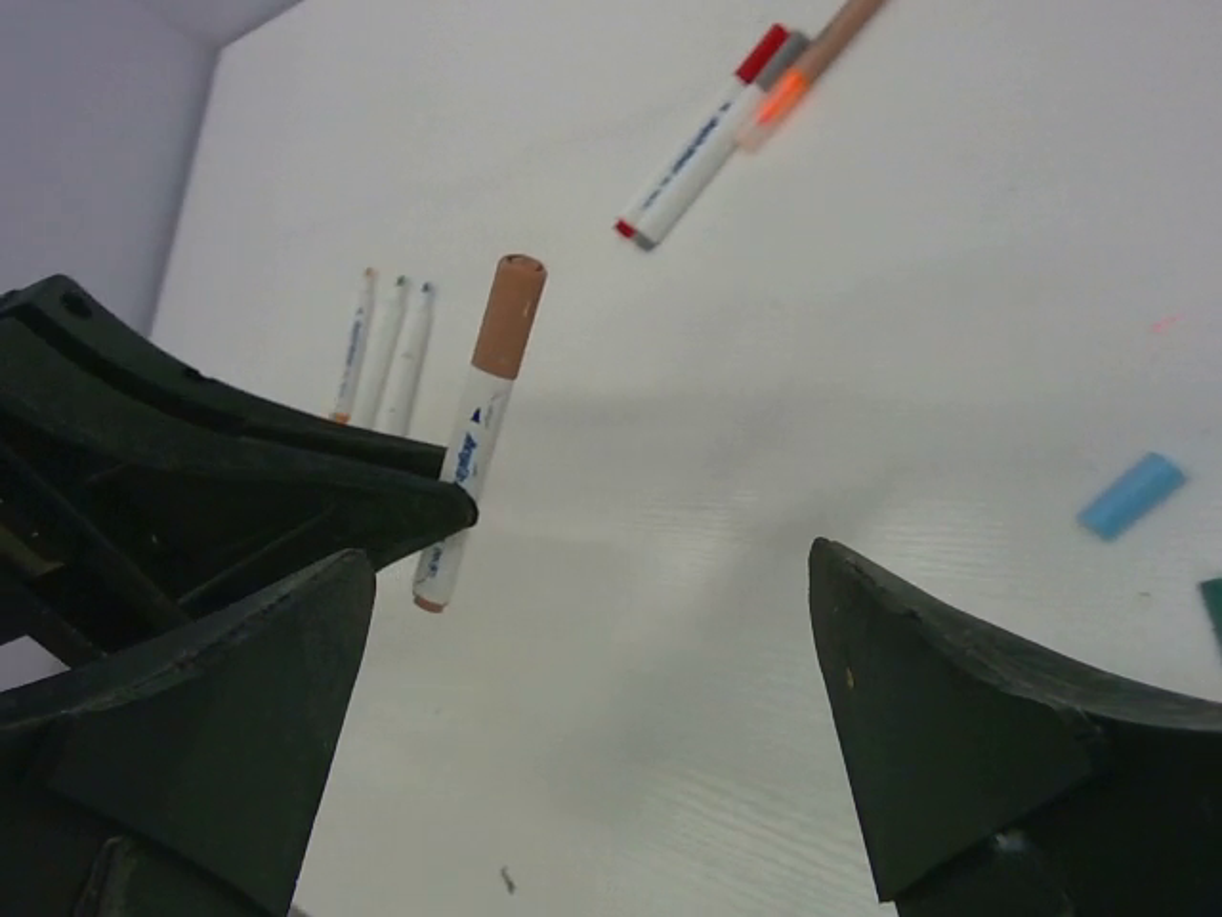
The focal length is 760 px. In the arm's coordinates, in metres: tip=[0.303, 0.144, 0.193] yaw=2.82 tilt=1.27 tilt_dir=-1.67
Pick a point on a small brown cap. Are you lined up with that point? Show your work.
Small brown cap: at (520, 277)
Where the gripper would land if lowered vertically: (867, 632)
Gap right in the picture ~ -0.024 m
Gap up in the picture ~ 0.075 m
Picture right, in the arm's axes = (cos(yaw), sin(yaw)) = (cos(2.82), sin(2.82)) = (-0.949, 0.316)
Picture up, in the arm's axes = (-sin(yaw), cos(yaw)) = (-0.316, -0.949)
Move = gap right * picture right + gap up * picture up = -0.024 * (-0.949, 0.316) + 0.075 * (-0.316, -0.949) = (-0.001, -0.079) m
Goal = tip + move = (0.303, 0.144) + (-0.001, -0.079) = (0.302, 0.065) m
Length of the move = sqrt((-0.001)**2 + (-0.079)**2) = 0.079 m
Lined up (within 0.02 m)? 0.079 >= 0.02, so no
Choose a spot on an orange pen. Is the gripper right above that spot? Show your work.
Orange pen: at (846, 27)
Where the gripper would land if lowered vertically: (867, 632)
Gap right in the picture ~ 0.029 m (as if seen from straight overhead; perspective puts the point's pixel left of the landing spot)
Gap up in the picture ~ 0.262 m
Picture right, in the arm's axes = (cos(yaw), sin(yaw)) = (cos(2.82), sin(2.82)) = (-0.949, 0.316)
Picture up, in the arm's axes = (-sin(yaw), cos(yaw)) = (-0.316, -0.949)
Move = gap right * picture right + gap up * picture up = 0.029 * (-0.949, 0.316) + 0.262 * (-0.316, -0.949) = (-0.110, -0.239) m
Goal = tip + move = (0.303, 0.144) + (-0.110, -0.239) = (0.193, -0.095) m
Length of the move = sqrt((-0.110)**2 + (-0.239)**2) = 0.263 m
Lined up (within 0.02 m)? 0.263 >= 0.02, so no
